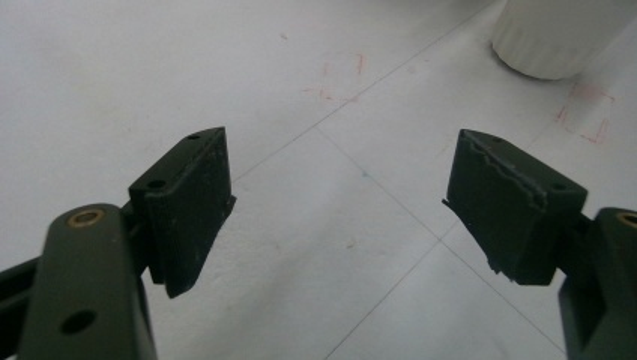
Tell me how far it is between the cup seen at [555, 38] and the pale table seen at [150, 74]. Give it in m.
approx. 0.239 m
Tell me how far it is between the spot at [434, 141] and the spot at [364, 122]. Give it in m.
approx. 0.041 m
Tell me how far it is between the spot at [60, 261] and the spot at [179, 177]. Give it in m.
approx. 0.028 m
Tell me how far it is between the spot at [544, 269] and the spot at [138, 159]. Give it in m.
approx. 0.180 m
